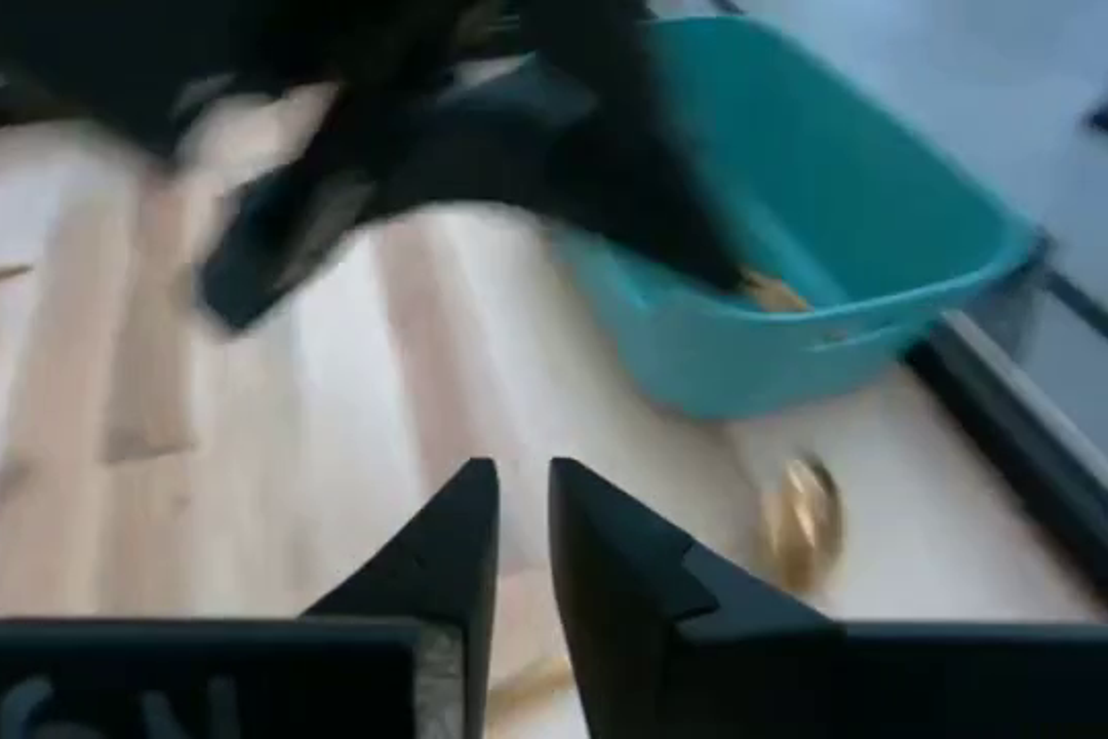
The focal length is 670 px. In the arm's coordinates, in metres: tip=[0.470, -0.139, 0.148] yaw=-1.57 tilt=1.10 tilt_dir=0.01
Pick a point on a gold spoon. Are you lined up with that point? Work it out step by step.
Gold spoon: pixel (801, 512)
Going straight down, the gripper lands at: (507, 727)
Offset right in the picture: about 0.117 m
Offset up in the picture: about 0.075 m
Picture right, in the arm's axes = (cos(yaw), sin(yaw)) = (cos(-1.57), sin(-1.57)) = (0.001, -1.000)
Picture up, in the arm's axes = (-sin(yaw), cos(yaw)) = (1.000, 0.001)
Move = offset right * picture right + offset up * picture up = 0.117 * (0.001, -1.000) + 0.075 * (1.000, 0.001) = (0.075, -0.117) m
Goal = tip + move = (0.470, -0.139) + (0.075, -0.117) = (0.545, -0.256) m
Length of the move = sqrt(0.075^2 + (-0.117)^2) = 0.139 m
Lined up (within 0.02 m)? 0.139 >= 0.02, so no
